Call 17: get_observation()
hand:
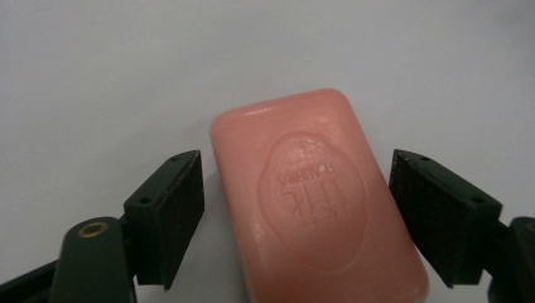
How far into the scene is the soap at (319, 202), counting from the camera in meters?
0.084
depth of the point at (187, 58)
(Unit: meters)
0.136
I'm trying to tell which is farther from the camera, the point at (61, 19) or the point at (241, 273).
point at (61, 19)
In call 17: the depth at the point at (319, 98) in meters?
0.100
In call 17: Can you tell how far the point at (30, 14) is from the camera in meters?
0.144
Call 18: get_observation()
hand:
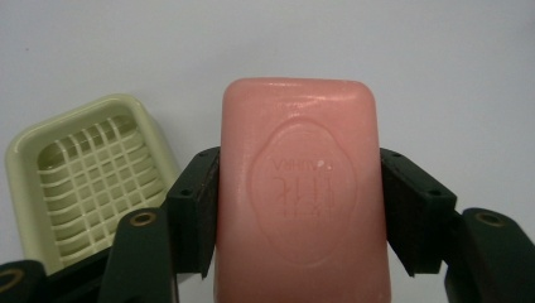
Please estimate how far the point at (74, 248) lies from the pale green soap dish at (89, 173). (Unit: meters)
0.046
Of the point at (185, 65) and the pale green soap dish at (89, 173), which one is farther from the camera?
point at (185, 65)
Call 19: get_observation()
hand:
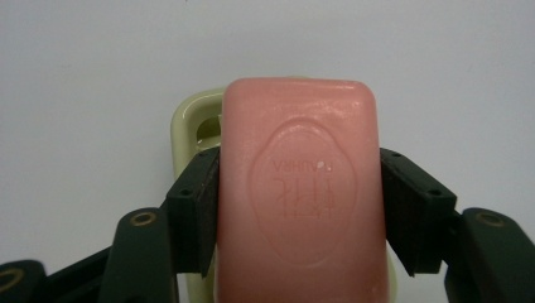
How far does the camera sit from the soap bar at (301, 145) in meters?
0.081
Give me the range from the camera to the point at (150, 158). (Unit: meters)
0.162
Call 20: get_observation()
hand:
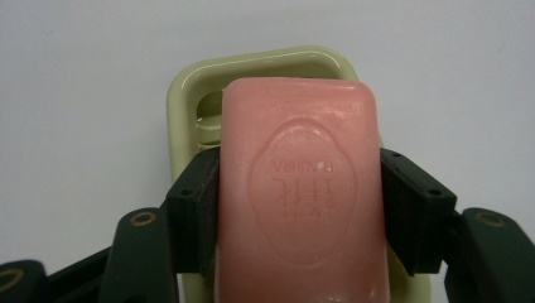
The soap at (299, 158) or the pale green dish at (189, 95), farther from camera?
pale green dish
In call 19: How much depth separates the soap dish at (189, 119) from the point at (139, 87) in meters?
0.041
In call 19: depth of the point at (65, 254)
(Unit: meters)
0.142
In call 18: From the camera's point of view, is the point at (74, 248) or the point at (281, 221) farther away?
point at (74, 248)
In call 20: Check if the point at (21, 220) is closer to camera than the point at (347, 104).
No.
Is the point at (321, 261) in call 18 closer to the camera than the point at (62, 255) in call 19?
Yes.
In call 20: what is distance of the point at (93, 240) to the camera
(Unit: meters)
0.125
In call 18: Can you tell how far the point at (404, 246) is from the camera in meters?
0.076
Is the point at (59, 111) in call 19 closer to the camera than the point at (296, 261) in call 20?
No.
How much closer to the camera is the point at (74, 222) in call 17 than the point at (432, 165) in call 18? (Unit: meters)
0.096
